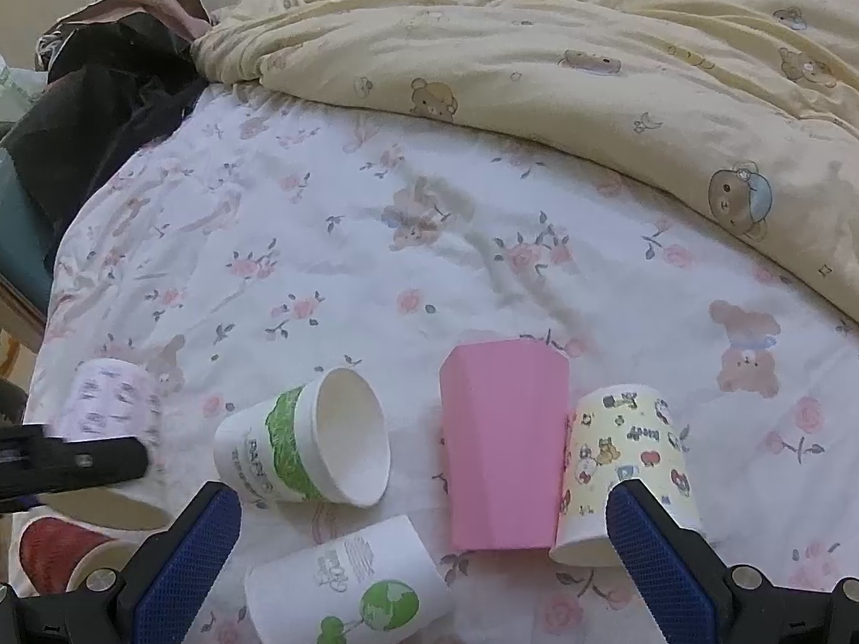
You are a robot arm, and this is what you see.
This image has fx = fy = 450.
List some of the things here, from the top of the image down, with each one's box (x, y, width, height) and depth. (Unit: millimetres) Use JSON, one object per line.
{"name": "pink plastic cup", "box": [440, 339, 129, 211], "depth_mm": 198}
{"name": "white paper cup", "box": [213, 367, 178, 140], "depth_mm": 201}
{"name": "white paper cup", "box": [550, 384, 152, 182], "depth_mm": 173}
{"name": "white paper cup", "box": [67, 540, 71, 52], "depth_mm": 196}

